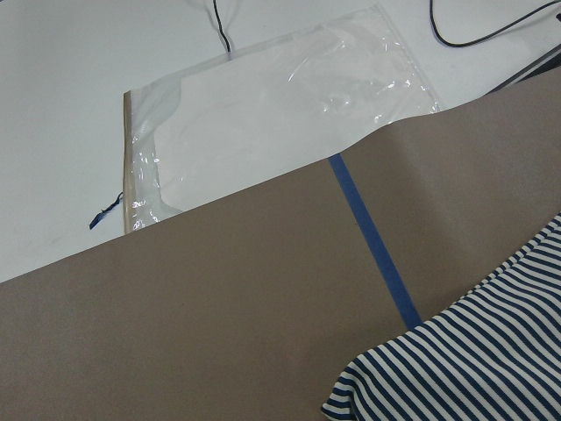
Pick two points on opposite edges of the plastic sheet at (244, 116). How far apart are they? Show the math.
Physical size ≈ 37.4 cm
Endpoints: (125, 162), (408, 55)
Size in pixels = sqrt((408 - 125)^2 + (162 - 55)^2) = 303 px
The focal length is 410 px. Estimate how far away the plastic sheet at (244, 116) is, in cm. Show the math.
Distance from the camera = focal length * physical size / size in pixels = 410 * 37.4 / 303 = 50.6 cm
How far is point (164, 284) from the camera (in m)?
0.306
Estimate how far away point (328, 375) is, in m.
0.251
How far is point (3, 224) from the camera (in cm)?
51.1
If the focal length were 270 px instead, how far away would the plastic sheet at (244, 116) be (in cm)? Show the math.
Distance from the camera = focal length * physical size / size in pixels = 270 * 37.4 / 303 = 33.3 cm
